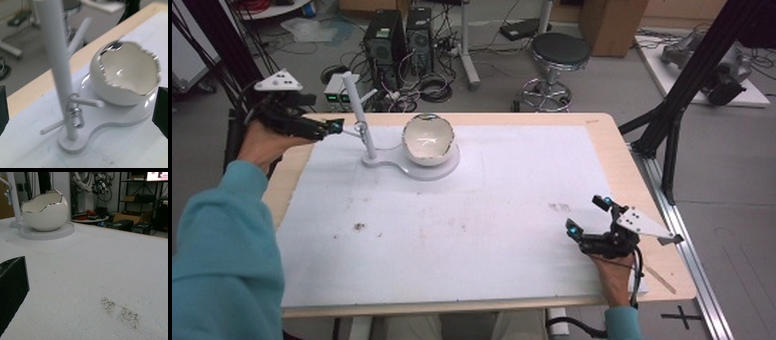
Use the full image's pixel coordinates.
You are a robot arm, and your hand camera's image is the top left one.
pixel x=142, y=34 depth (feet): 2
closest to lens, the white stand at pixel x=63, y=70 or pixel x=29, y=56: white stand at pixel x=63, y=70
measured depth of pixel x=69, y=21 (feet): 7
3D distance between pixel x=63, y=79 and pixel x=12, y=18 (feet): 8
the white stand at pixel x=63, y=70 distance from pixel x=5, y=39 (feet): 7
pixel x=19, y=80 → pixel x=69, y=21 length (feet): 4
